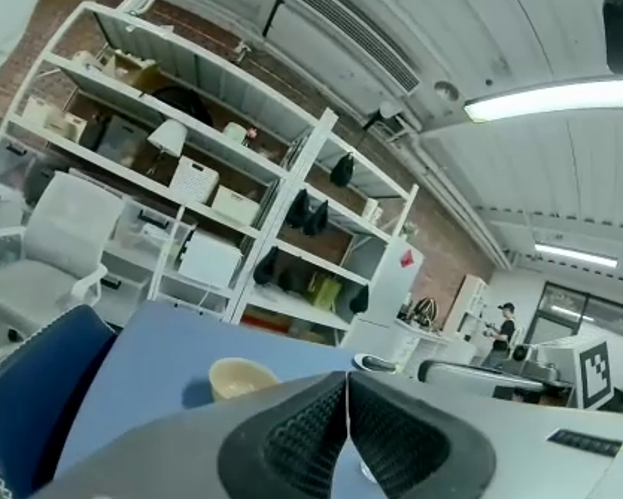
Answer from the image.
> depth from camera for the spot at pixel (377,300)
about 1.93 meters
> What is the distance between the camera and the spot at pixel (549,249)?
about 2.12 meters
> What is the distance between the spot at pixel (333,304) and the spot at pixel (295,112), measured point to point?
about 1.59 meters
> Is the distance from the camera to the spot at pixel (333,304) greater than the distance to the spot at pixel (230,97)?
yes
> need distance the spot at pixel (549,249) to the spot at pixel (230,97)
about 4.12 meters
